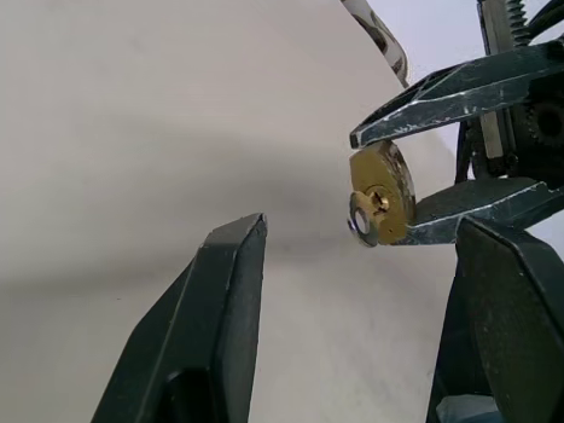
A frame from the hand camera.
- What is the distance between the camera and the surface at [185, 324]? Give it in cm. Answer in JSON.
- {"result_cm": 6.6}
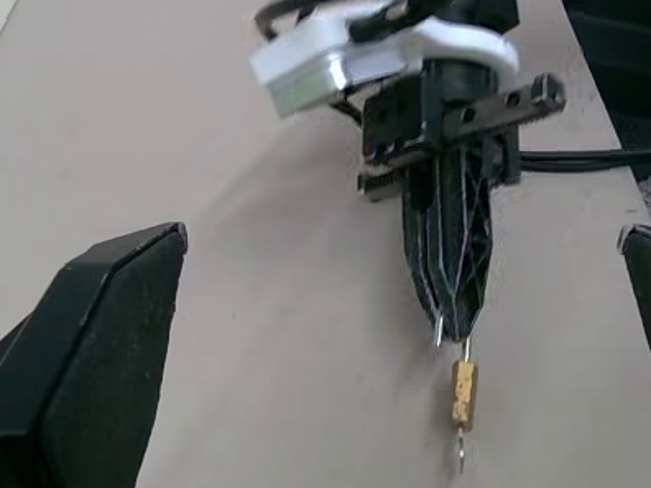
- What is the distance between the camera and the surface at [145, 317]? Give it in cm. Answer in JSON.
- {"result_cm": 8.7}
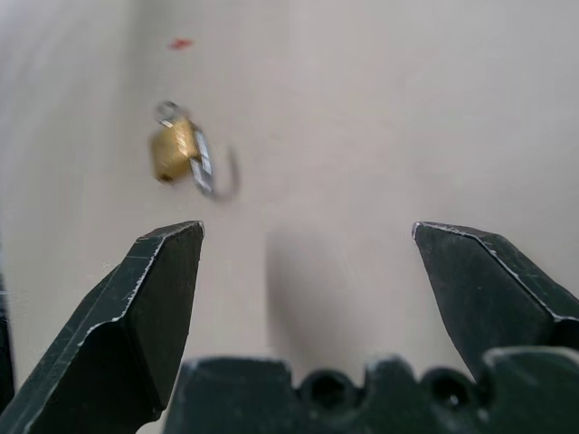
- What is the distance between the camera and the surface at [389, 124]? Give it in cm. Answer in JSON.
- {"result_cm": 11.7}
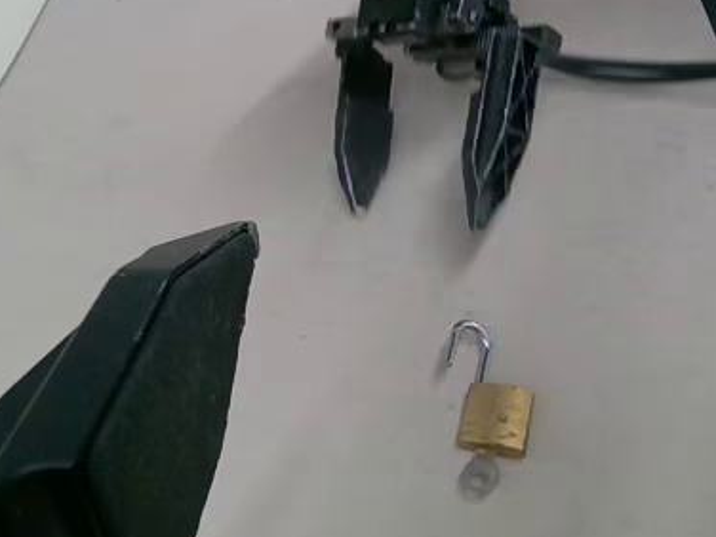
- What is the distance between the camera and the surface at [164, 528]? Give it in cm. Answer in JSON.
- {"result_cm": 7.6}
